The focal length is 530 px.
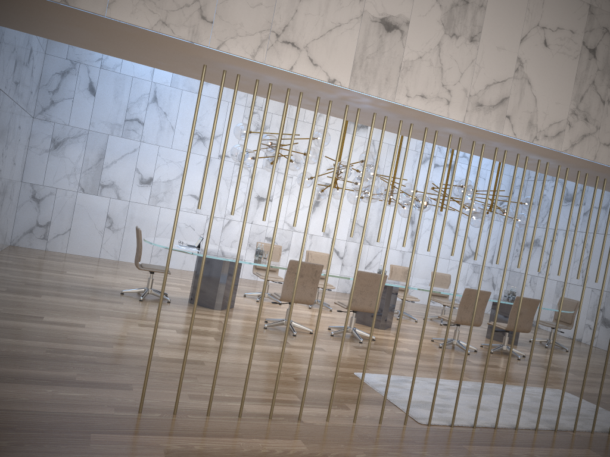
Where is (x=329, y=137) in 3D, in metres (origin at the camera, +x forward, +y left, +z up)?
(8.18, -0.37, 1.42)

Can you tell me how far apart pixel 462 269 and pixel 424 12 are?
10827 millimetres

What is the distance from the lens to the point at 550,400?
6.10 meters

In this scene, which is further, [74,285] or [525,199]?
[525,199]

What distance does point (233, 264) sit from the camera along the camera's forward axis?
25.9 ft

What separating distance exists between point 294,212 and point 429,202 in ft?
13.9

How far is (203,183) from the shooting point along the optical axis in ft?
12.1

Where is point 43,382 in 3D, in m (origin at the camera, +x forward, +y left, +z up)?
(3.88, 1.92, -1.13)

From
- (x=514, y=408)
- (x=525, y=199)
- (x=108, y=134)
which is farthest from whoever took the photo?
(x=108, y=134)

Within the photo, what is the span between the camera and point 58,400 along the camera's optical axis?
3.61 m

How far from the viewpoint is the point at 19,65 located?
804 cm

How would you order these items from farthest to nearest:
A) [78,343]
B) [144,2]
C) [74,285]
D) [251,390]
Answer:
[74,285]
[78,343]
[251,390]
[144,2]

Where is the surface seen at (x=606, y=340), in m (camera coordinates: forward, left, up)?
(11.39, -6.51, -2.42)

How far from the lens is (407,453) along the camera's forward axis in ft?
12.6

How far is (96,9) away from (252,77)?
1170mm

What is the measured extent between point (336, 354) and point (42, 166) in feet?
23.7

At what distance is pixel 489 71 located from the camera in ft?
13.5

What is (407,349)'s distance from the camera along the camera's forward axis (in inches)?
296

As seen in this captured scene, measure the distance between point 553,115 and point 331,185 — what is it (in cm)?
198

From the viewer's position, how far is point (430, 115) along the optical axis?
406 centimetres

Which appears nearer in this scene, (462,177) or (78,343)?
(78,343)

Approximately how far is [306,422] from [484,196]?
11.2 m
